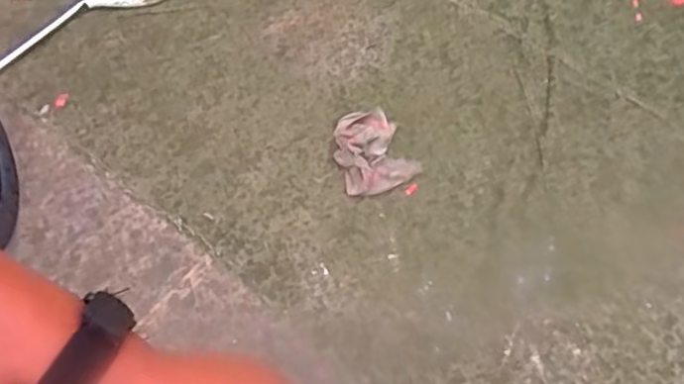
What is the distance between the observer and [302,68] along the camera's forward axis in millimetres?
1382

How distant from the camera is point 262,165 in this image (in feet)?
4.171

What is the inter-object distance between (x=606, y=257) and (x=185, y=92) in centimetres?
92.6

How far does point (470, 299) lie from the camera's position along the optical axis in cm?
112.1

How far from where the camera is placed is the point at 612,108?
1.313 m

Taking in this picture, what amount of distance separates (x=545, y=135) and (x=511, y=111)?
89 millimetres

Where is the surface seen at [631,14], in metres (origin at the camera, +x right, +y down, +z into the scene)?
(0.677, -0.415, 1.434)

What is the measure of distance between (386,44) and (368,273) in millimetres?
547

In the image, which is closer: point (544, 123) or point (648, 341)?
point (648, 341)

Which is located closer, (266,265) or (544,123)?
(266,265)

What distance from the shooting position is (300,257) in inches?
45.95

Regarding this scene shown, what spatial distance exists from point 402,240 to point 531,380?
0.339 m

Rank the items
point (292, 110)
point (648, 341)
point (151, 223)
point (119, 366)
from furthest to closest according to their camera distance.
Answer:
1. point (292, 110)
2. point (151, 223)
3. point (648, 341)
4. point (119, 366)

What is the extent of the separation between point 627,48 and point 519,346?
2.439 ft

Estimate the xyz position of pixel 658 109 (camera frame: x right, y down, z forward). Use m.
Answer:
(0.675, -0.176, 1.309)

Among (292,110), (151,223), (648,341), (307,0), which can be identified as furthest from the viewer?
(307,0)

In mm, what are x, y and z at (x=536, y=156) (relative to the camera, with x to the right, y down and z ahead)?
(400, -72, 1263)

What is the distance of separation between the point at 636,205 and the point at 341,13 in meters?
0.770

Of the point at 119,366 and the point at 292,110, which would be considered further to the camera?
the point at 292,110

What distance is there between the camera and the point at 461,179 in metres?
1.245

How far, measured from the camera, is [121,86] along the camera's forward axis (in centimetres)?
135.4

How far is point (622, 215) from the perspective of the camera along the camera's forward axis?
3.896ft

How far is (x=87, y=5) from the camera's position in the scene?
1.462 metres
